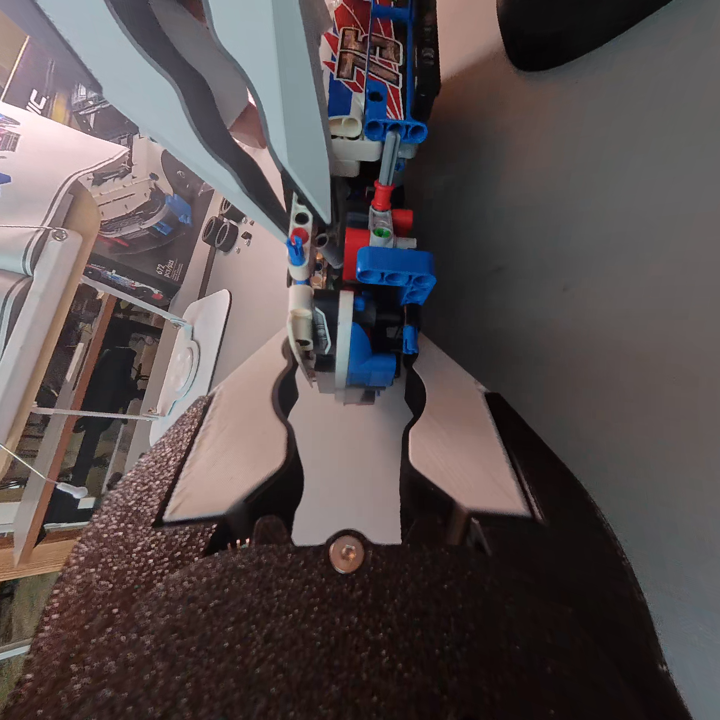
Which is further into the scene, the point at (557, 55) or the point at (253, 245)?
point at (253, 245)
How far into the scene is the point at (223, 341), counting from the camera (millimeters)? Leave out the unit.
380
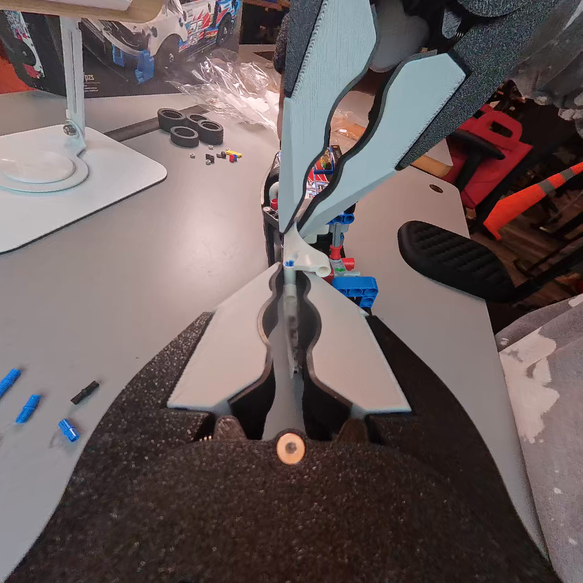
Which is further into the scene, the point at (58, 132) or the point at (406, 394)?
point at (58, 132)
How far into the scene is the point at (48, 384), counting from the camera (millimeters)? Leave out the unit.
164
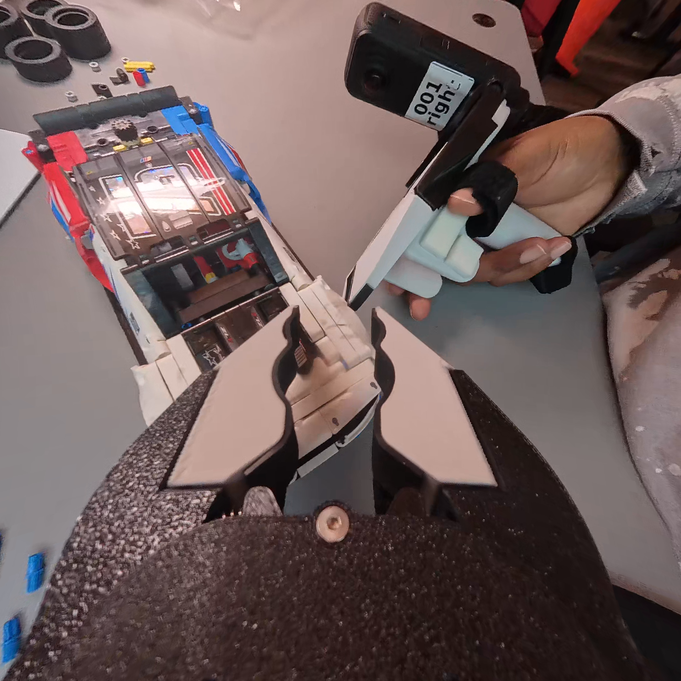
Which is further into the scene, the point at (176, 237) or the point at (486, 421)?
point at (176, 237)
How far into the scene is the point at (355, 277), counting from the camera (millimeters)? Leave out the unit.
163
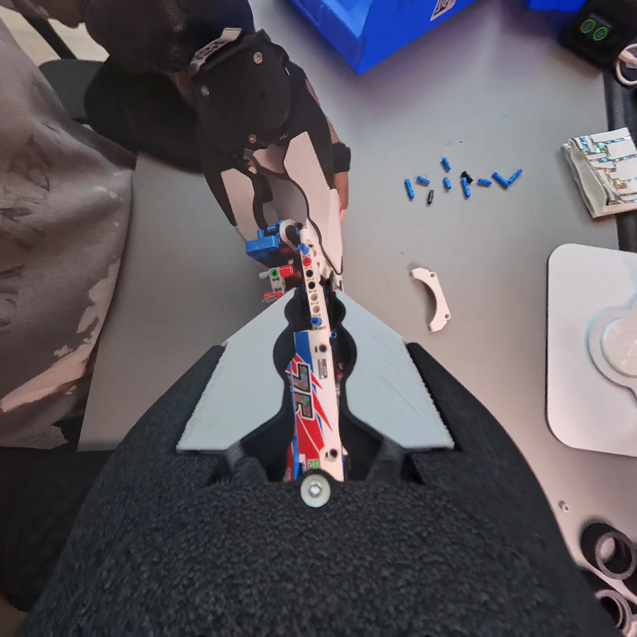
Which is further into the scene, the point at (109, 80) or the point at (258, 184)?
point at (109, 80)
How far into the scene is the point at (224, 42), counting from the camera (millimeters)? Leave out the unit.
160
